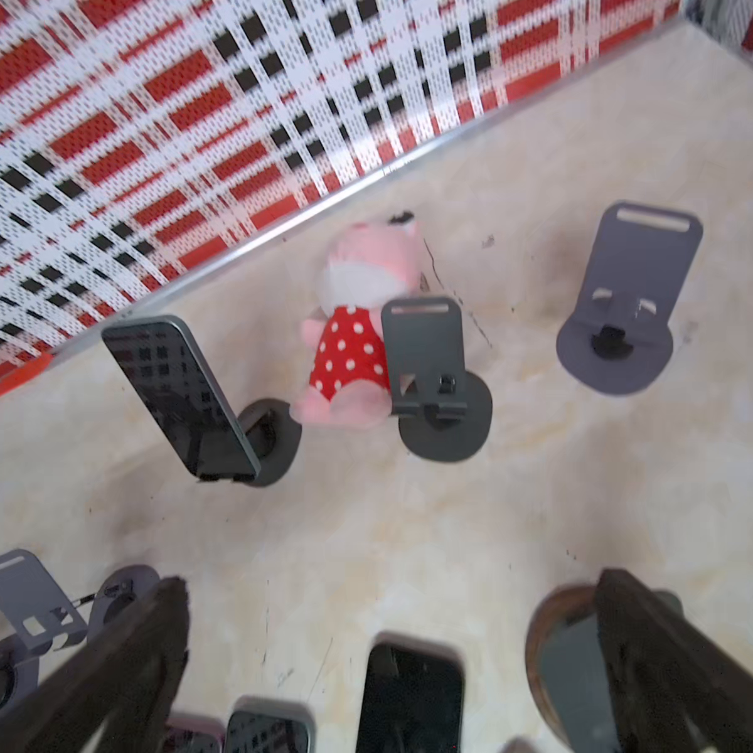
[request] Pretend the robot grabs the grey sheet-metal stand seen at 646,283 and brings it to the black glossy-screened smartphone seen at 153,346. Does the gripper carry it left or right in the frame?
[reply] left
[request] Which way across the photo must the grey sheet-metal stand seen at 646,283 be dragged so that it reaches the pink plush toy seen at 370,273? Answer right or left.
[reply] left
